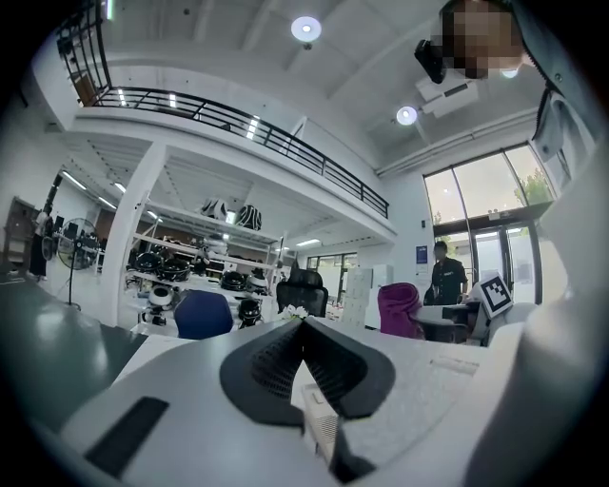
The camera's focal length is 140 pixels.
(1) Looking at this photo, what's the depth of pixel x=292, y=172 in cm?
Solution: It's 213 centimeters away.
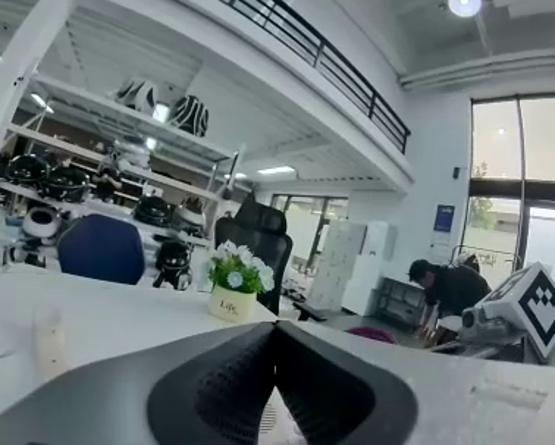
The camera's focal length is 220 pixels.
(2) Looking at this photo, what's the depth of pixel x=244, y=187 in cm?
Solution: It's 545 centimeters away.
